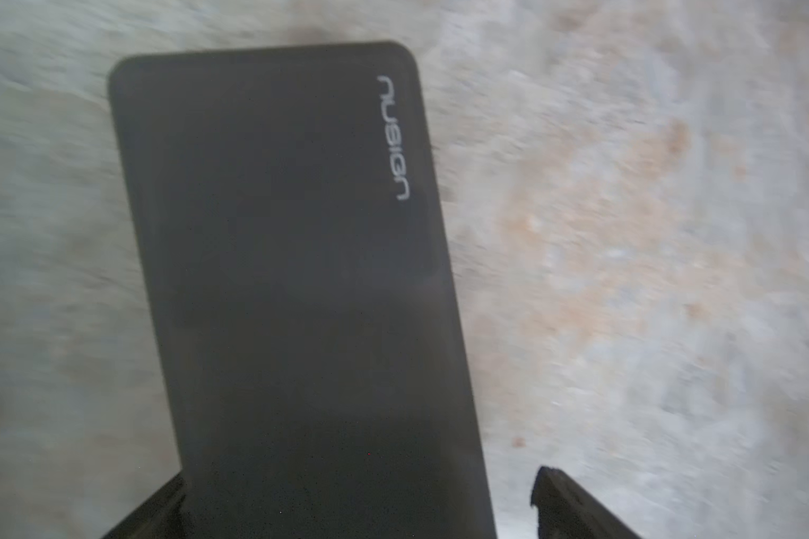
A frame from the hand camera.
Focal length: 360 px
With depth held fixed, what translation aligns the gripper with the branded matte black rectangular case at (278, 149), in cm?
Left 2.3 cm, up 7.5 cm.

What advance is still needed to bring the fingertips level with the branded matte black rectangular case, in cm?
About 2.5 cm.

